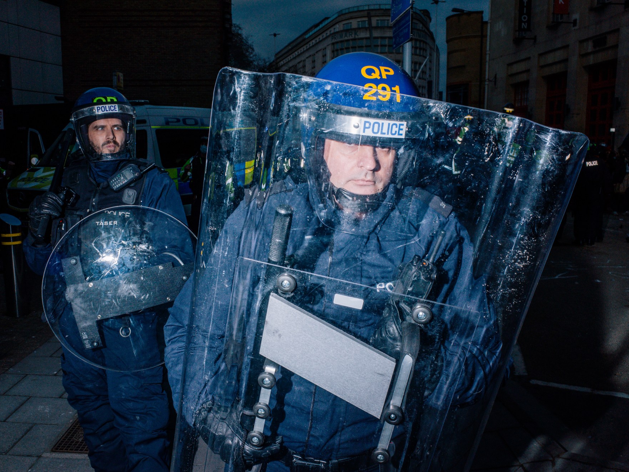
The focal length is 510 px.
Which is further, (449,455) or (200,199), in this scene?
(200,199)

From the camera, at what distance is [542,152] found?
42.9 inches

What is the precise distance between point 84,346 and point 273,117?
1616 mm

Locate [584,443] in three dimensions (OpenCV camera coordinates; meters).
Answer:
(1.78, 1.37, 3.33)

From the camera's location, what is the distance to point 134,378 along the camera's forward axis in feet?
7.61

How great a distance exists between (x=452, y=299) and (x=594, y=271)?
832 cm

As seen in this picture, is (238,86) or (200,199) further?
(200,199)

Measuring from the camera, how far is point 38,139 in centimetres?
1465

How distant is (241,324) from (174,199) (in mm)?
1595

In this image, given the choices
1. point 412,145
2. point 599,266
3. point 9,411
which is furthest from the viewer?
point 599,266

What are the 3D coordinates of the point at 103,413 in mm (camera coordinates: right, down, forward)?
(-1042, 874, 2509)

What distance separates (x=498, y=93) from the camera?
1169 inches

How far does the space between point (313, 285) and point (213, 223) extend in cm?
27

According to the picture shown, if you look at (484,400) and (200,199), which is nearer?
(484,400)

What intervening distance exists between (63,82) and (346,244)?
78.9 feet

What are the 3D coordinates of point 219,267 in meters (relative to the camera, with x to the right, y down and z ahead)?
(-0.22, 0.07, 1.15)

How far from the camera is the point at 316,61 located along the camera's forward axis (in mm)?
43718

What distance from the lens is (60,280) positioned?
2.21m

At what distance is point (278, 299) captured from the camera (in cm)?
105

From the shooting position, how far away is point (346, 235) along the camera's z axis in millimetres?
1102

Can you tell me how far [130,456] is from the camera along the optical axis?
2.35 m

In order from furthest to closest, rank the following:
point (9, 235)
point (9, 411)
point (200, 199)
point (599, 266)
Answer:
point (200, 199)
point (599, 266)
point (9, 235)
point (9, 411)

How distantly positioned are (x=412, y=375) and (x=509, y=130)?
22.4 inches
